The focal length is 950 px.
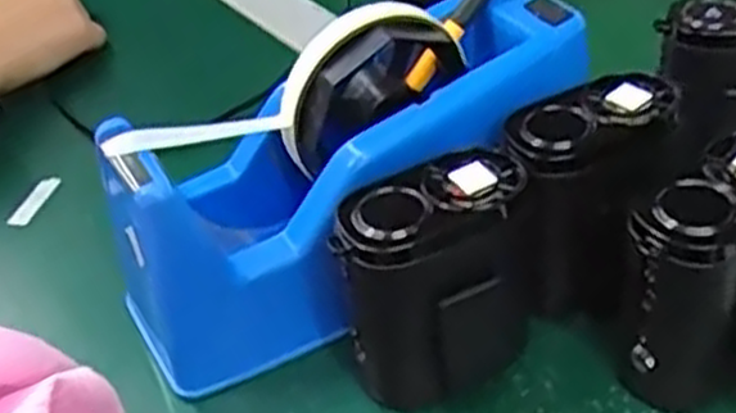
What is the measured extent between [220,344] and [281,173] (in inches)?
2.93

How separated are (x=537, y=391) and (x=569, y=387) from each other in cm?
1.2

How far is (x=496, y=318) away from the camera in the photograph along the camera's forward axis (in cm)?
33.6

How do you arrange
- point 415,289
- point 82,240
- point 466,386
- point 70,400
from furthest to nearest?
point 82,240
point 466,386
point 415,289
point 70,400

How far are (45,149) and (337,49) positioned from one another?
0.672 feet

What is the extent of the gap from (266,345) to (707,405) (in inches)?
6.38

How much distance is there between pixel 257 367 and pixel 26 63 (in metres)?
0.271

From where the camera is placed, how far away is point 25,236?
45.9 cm

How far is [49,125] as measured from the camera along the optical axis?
503 mm

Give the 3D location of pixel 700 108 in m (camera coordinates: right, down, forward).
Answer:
(0.140, -0.042, 0.402)

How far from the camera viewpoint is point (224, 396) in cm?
37.1

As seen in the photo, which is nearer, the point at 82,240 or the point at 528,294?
the point at 528,294

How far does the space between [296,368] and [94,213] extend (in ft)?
0.541

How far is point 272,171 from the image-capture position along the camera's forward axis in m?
0.389

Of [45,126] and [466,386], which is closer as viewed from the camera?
[466,386]

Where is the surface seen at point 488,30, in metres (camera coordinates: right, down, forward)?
(0.051, -0.075, 0.401)

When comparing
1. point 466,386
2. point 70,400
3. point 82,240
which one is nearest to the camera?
point 70,400

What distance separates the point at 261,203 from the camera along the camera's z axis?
0.390m

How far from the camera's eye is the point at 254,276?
13.81 inches

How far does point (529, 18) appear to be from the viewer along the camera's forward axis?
39.1 centimetres

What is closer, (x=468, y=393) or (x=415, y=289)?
(x=415, y=289)

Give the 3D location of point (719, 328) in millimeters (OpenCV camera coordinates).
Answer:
(115, 40, 314)

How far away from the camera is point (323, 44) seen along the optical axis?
13.94 inches
